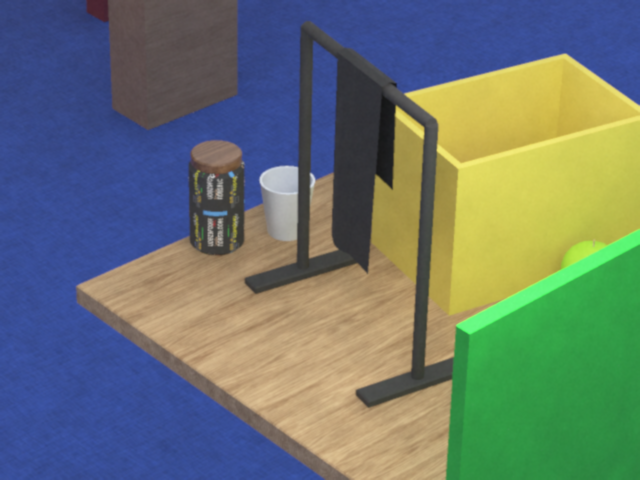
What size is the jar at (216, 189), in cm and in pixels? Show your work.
Real span ~ 15.5 cm
Endpoints: (216, 140), (216, 255)
Span in pixels = 255 - 140 = 115 px
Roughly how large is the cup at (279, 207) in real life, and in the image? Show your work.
Real span ~ 10.0 cm
Endpoints: (279, 167), (279, 239)
Span in pixels = 239 - 167 = 72 px
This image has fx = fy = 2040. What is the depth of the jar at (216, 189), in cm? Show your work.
Distance = focal length * real span / span in pixels = 2040 * 15.5 / 115 = 275.0 cm
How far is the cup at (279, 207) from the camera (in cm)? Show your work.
Distance = focal length * real span / span in pixels = 2040 * 10.0 / 72 = 283.3 cm
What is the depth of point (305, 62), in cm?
254.1
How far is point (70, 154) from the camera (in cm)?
471.6
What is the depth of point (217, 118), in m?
4.876
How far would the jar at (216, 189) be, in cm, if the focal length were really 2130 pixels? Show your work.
Distance = focal length * real span / span in pixels = 2130 * 15.5 / 115 = 287.1 cm
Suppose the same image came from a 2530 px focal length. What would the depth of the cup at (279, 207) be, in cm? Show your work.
Distance = focal length * real span / span in pixels = 2530 * 10.0 / 72 = 351.4 cm
